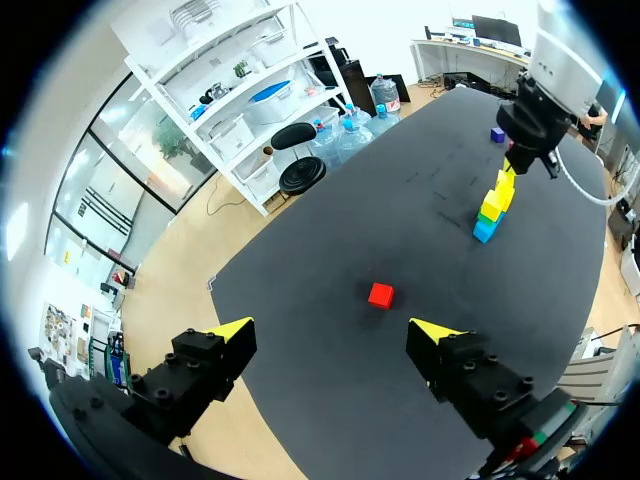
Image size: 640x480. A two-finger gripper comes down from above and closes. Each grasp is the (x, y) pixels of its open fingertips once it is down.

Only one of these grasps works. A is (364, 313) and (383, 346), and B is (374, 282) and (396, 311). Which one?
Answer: B

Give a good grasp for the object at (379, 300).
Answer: [[367, 295], [398, 302]]

